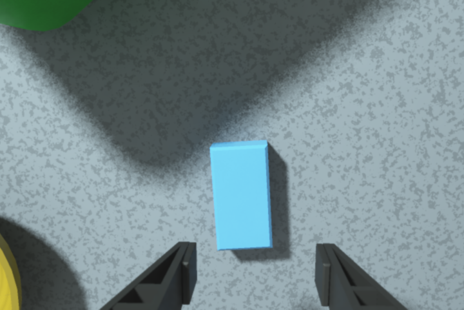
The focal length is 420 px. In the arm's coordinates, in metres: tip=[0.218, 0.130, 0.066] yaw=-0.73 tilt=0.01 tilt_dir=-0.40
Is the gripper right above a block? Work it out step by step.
Block: at (241, 194)
Where the gripper would land: (255, 208)
Offset right in the image ≈ -0.006 m
Offset up in the image ≈ 0.007 m
Image right, in the arm's axes = (cos(yaw), sin(yaw)) = (cos(-0.73), sin(-0.73)) = (0.745, -0.667)
Image up, in the arm's axes = (-sin(yaw), cos(yaw)) = (0.667, 0.745)
Move = offset right * image right + offset up * image up = -0.006 * (0.745, -0.667) + 0.007 * (0.667, 0.745) = (0.000, 0.009) m
Target = tip + move = (0.218, 0.130) + (0.000, 0.009) = (0.218, 0.139) m
Length of the move = sqrt(0.000^2 + 0.009^2) = 0.009 m
Lined up (within 0.02 m)? 0.009 < 0.02, so yes
